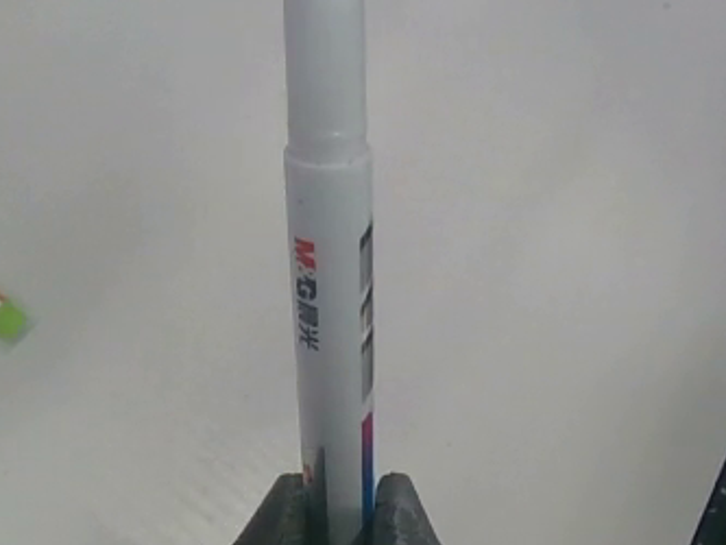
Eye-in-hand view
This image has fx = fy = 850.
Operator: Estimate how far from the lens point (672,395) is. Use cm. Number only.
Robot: 39.6
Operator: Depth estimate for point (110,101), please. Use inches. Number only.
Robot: 10.6
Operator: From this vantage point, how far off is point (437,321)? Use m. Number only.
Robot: 0.324
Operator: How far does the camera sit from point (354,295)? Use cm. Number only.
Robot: 10.2
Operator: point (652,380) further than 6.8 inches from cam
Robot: Yes
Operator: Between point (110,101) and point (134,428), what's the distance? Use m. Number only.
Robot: 0.101
